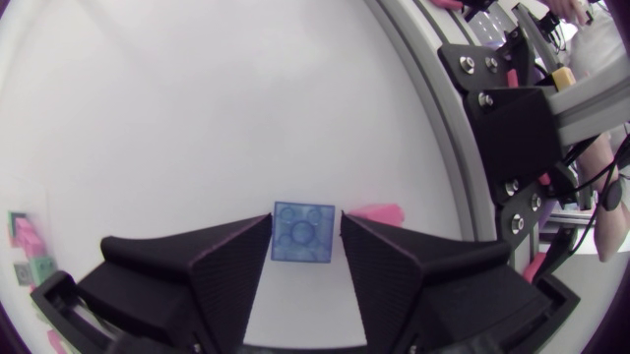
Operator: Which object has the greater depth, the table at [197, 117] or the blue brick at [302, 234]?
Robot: Probably the table.
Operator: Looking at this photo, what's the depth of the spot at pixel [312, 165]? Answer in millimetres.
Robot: Depth: 140 mm.
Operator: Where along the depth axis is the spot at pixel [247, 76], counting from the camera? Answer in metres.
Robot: Around 0.147 m.
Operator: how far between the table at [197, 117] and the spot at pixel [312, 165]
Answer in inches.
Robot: Close to 3.3 in.
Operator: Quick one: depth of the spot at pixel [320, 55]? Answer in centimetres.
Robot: It's roughly 15.6 cm from the lens.
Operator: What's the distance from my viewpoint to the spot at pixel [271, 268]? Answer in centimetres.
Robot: The camera is 12.6 cm from the spot at pixel [271, 268].
